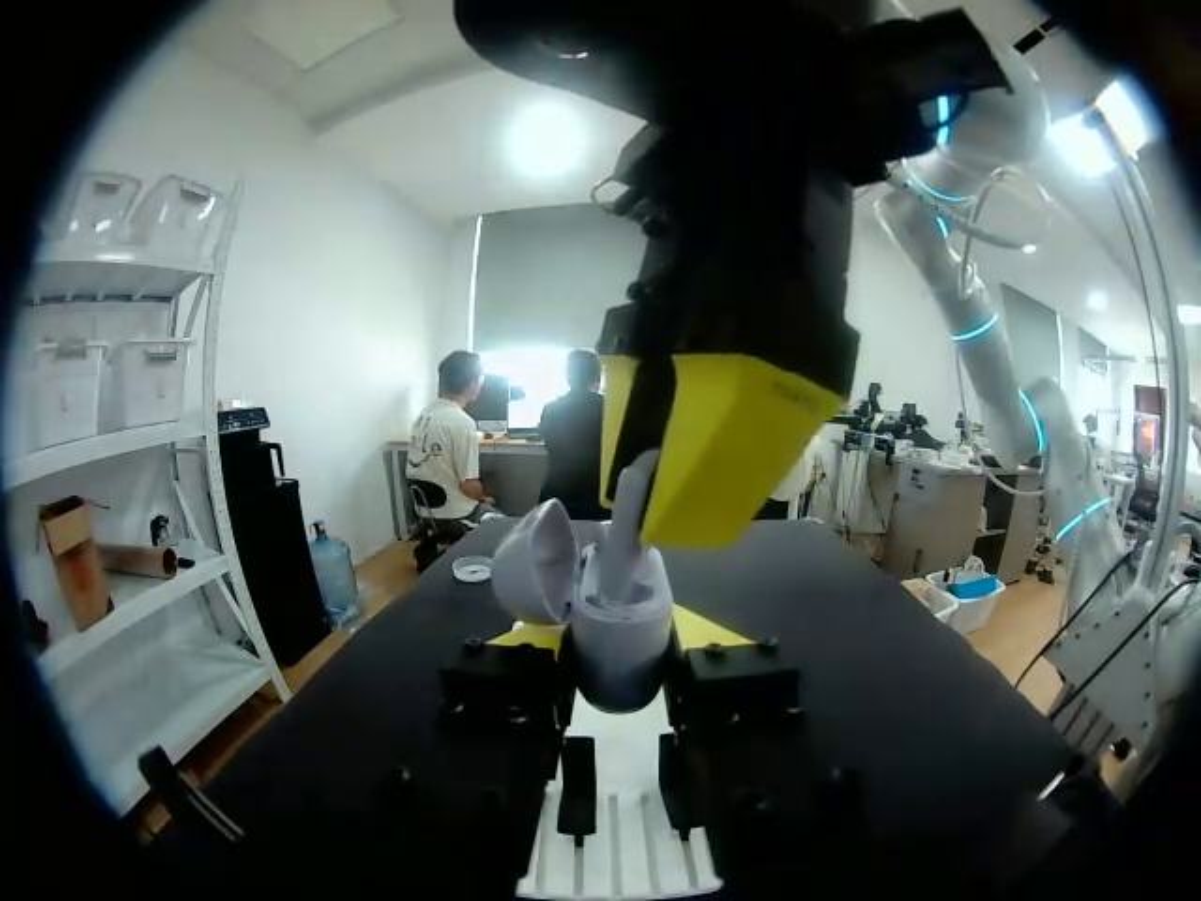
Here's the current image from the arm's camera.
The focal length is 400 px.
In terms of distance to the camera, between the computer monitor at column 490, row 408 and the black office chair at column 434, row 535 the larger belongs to the computer monitor.
